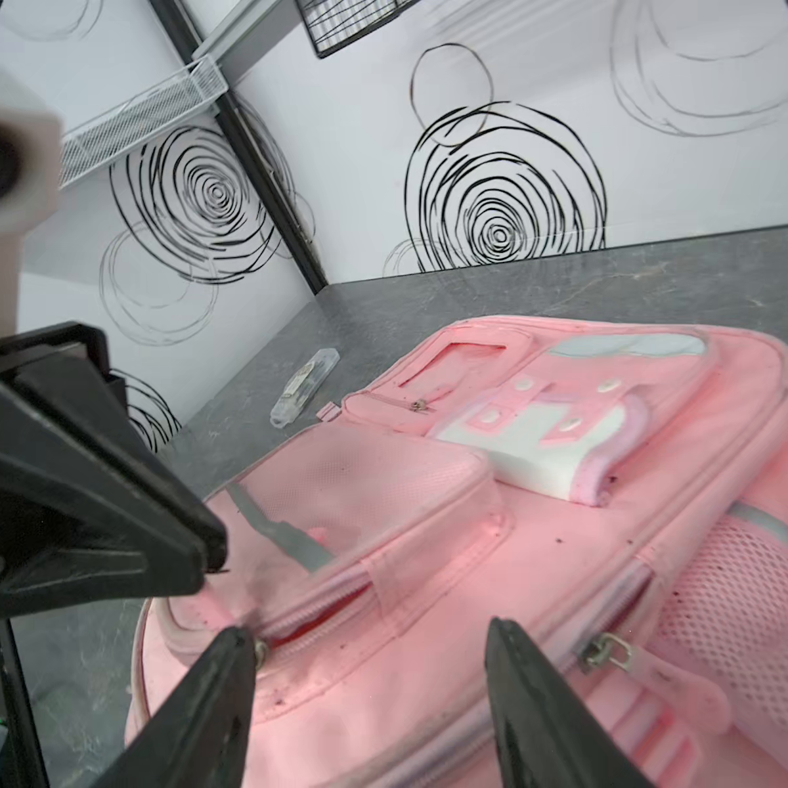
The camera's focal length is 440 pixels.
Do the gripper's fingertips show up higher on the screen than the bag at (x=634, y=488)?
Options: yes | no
no
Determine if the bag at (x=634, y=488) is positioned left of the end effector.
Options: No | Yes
No
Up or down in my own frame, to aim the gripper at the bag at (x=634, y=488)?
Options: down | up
down
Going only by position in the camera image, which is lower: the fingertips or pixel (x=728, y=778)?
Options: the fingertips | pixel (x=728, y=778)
pixel (x=728, y=778)
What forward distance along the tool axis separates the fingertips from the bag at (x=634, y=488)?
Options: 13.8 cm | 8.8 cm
8.8 cm
